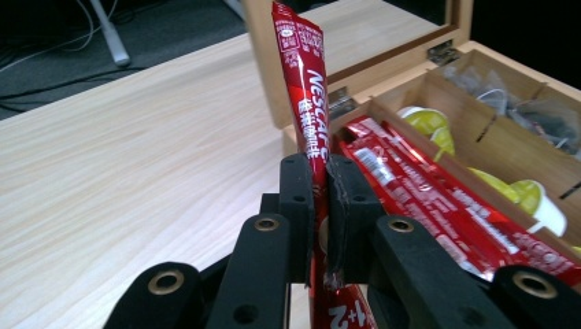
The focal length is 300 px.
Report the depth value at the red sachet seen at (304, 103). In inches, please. Approx. 4.5 in
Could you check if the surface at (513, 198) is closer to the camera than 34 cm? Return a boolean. True
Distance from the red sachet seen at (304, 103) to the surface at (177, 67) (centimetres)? Approx. 34.7 cm
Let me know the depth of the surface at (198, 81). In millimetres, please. Approx. 382 mm
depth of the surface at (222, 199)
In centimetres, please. Approx. 27.0 cm
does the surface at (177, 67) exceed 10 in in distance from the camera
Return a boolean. True
